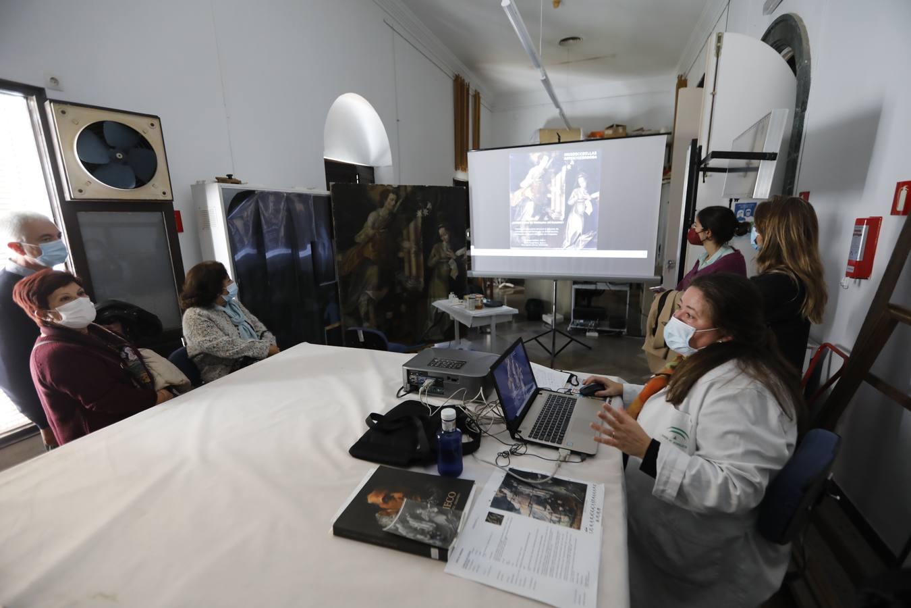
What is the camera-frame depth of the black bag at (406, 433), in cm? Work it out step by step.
Opposite edges: (363, 433), (479, 447)
True size parallel to the image plane ≈ 34.5 cm
Size in the image = √((479 − 363)² + (447 − 433)²) = 117 px
Focal length ≈ 390 px
Distance from the camera = focal length × true size / size in the image = 390 × 34.5 / 117 = 115.0 cm
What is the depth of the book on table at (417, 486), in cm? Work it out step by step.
Opposite edges: (351, 499), (460, 525)
True size parallel to the image plane ≈ 25.5 cm
Size in the image = √((460 − 351)² + (525 − 499)²) = 112 px
Distance from the camera = focal length × true size / size in the image = 390 × 25.5 / 112 = 88.8 cm
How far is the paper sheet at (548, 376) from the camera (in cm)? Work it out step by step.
Opposite edges: (530, 364), (569, 376)
True size parallel to the image plane ≈ 17.1 cm
Size in the image = √((569 − 530)² + (376 − 364)²) = 41 px
Distance from the camera = focal length × true size / size in the image = 390 × 17.1 / 41 = 162.7 cm
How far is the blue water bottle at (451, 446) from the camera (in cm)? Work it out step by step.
Opposite edges: (450, 406), (449, 476)
True size parallel to the image plane ≈ 18.5 cm
Size in the image = √((450 − 449)² + (476 − 406)²) = 70 px
Distance from the camera = focal length × true size / size in the image = 390 × 18.5 / 70 = 103.1 cm
